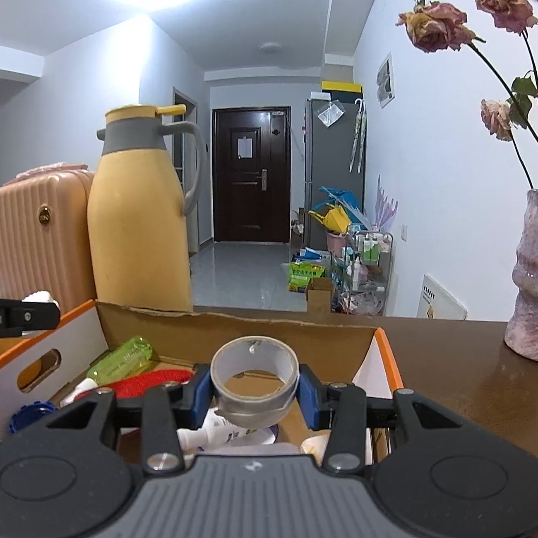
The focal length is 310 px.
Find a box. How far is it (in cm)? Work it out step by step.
Location: (319, 290)
Edge pixels: (305, 294), (332, 295)
Apparent size = √((332 − 305)² + (295 − 294)²) = 27 px
Physical size ≈ 18.0 cm
Depth = focal length × physical size ÷ apparent size = 310 × 18.0 ÷ 27 = 206.7 cm
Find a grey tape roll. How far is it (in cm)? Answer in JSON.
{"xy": [266, 354], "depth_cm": 14.9}
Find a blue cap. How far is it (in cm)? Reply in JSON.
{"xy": [27, 415], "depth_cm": 21.2}
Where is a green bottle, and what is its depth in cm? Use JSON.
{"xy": [130, 359], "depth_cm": 30.1}
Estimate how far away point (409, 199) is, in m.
1.463
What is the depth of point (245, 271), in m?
3.433
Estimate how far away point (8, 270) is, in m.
0.378
